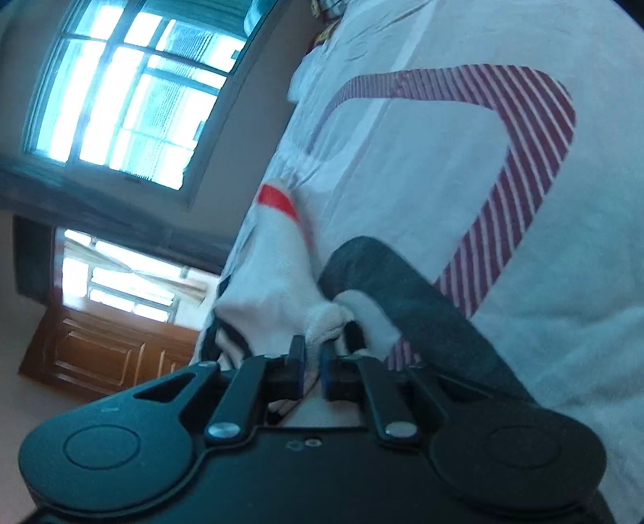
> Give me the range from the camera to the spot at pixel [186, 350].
~7.4 ft
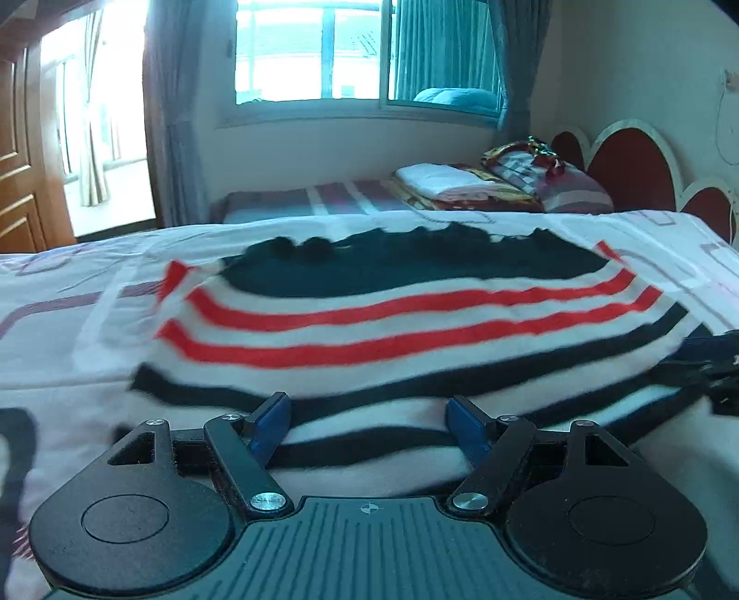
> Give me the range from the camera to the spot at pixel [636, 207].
~4.4 ft
